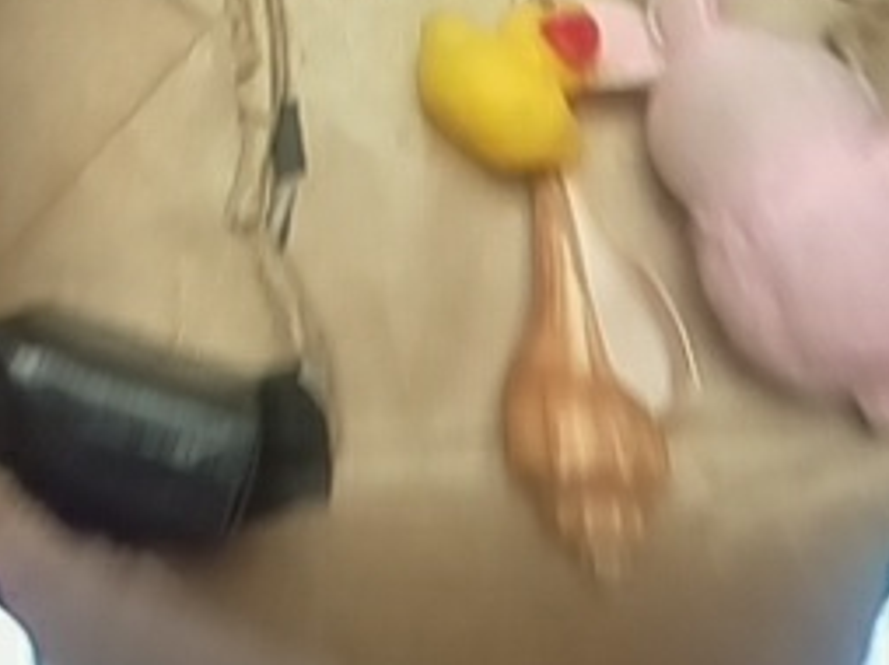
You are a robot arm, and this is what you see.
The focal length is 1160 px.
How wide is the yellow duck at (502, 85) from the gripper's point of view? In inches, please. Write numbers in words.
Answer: one inch
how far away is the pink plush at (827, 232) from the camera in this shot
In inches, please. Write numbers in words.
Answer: seven inches
